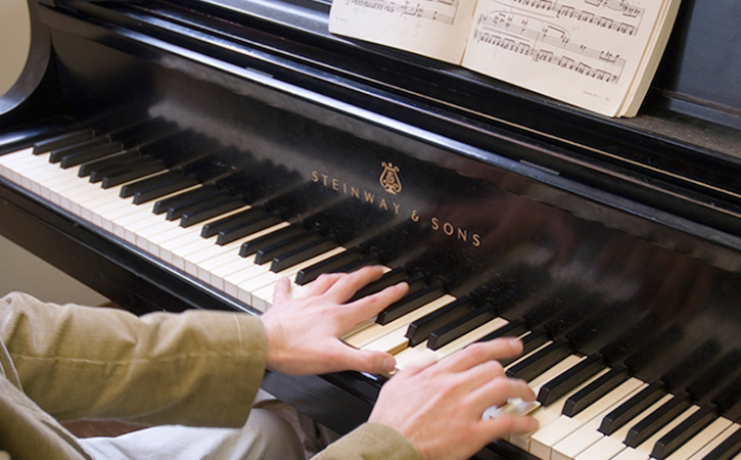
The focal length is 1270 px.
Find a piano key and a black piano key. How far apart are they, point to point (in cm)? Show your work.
Piano key: pixel (447, 349), depth ≈ 136.8 cm
Black piano key: pixel (632, 408), depth ≈ 127.2 cm
Gap across the image ≈ 18.7 cm
Depth gap = 136.8 - 127.2 = 9.6 cm
Total distance = sqrt(gap across the image^2 + depth gap^2) = sqrt(18.7^2 + 9.6^2) = 21.0 cm
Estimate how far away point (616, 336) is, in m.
1.336
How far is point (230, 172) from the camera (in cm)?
169.4
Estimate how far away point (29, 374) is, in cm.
128.0
